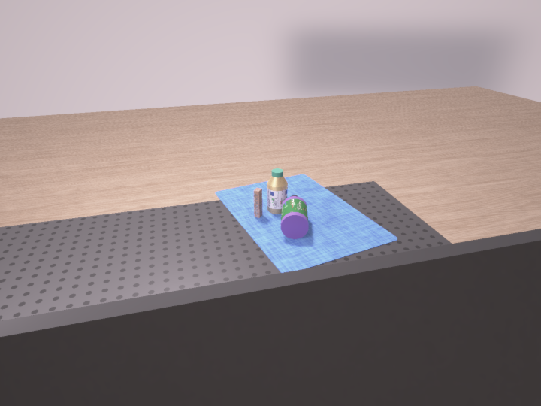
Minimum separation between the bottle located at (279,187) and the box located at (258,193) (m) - 0.022 m
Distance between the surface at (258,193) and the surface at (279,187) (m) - 0.059 m
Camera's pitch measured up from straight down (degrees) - 63°
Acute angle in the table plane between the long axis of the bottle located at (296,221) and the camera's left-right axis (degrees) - 87°
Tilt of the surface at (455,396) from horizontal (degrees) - 90°
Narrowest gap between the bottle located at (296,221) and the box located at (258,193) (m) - 0.054 m
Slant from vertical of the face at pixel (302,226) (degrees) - 0°
